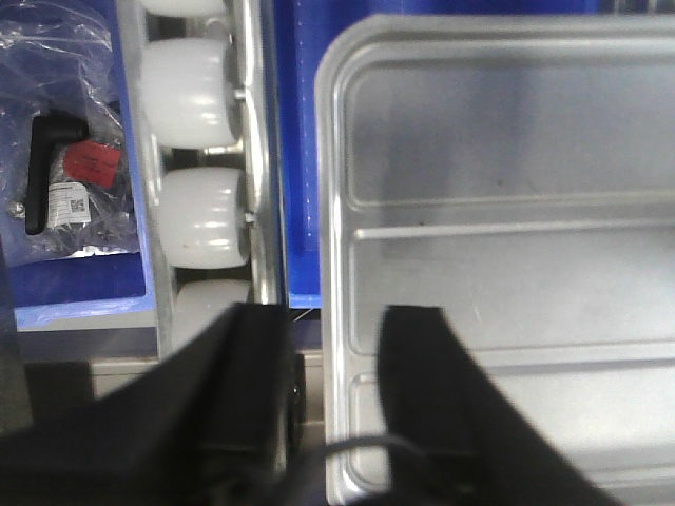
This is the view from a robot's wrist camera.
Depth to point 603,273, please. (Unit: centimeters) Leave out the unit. 15.4
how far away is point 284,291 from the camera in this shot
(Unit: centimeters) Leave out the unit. 18.1
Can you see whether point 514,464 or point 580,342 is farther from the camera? point 580,342
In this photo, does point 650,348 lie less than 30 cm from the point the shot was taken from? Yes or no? Yes.
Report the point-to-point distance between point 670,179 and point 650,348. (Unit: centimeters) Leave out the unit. 5.1
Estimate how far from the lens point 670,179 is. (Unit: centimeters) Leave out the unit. 14.9
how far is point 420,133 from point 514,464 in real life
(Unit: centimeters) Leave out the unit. 9.4
